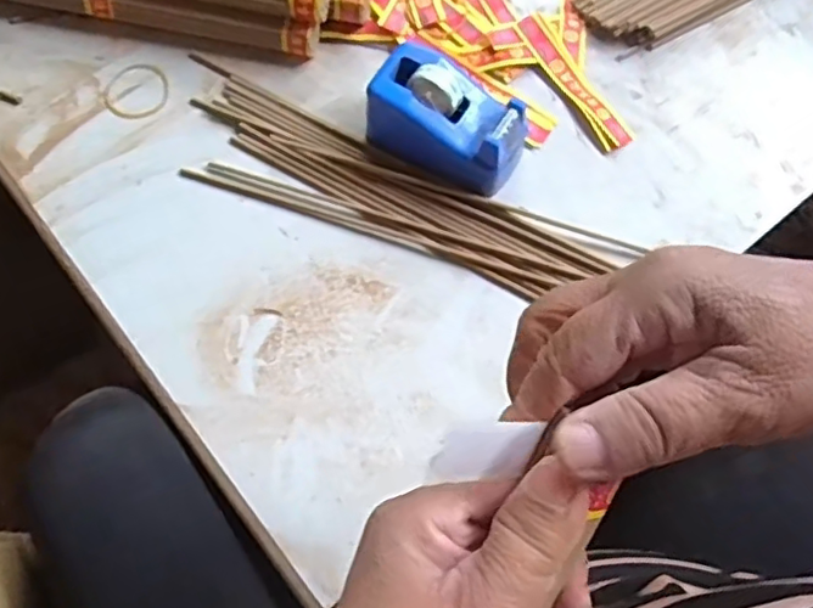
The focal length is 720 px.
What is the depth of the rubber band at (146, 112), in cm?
50.5
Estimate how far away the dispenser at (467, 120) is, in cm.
46.5
